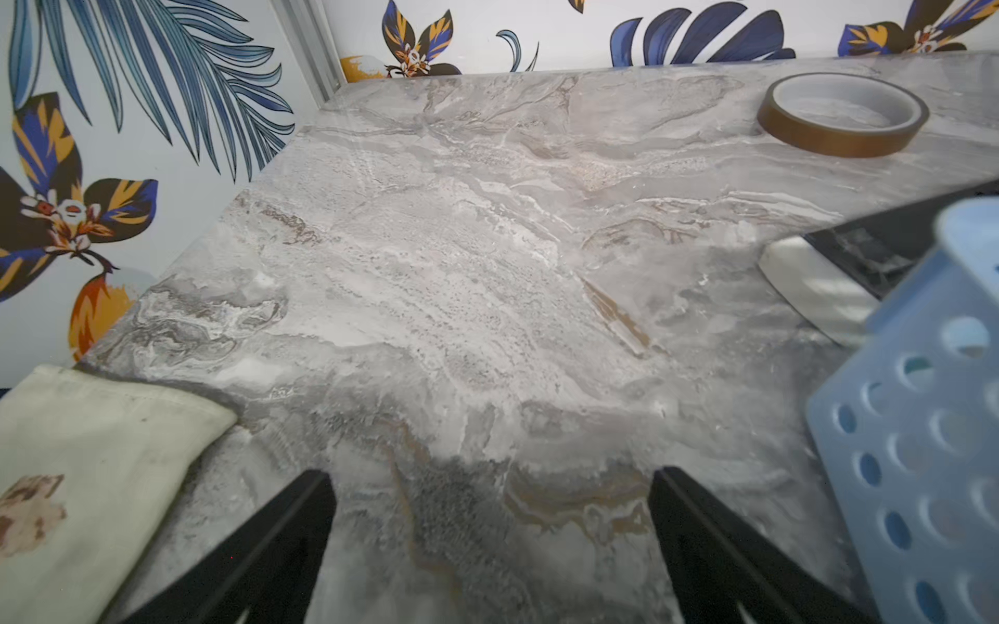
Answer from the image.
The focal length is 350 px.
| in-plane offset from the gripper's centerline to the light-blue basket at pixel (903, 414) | right 11.0 centimeters and up 1.9 centimeters |
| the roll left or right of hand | right |
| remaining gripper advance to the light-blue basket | 0.8 centimeters |
